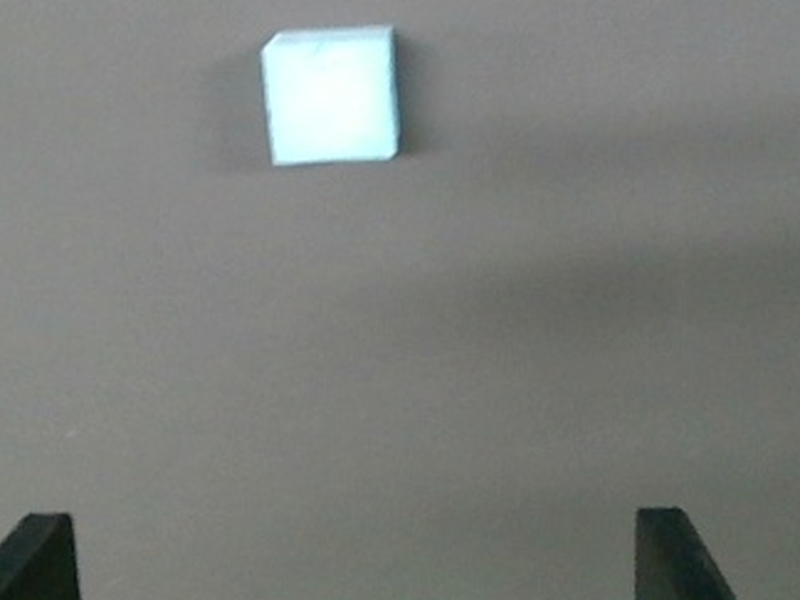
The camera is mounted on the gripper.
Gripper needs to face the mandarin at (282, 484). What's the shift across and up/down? I can't see the mandarin here.
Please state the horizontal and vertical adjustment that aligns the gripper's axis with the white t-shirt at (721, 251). I don't see any white t-shirt in this image.
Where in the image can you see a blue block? (332, 97)
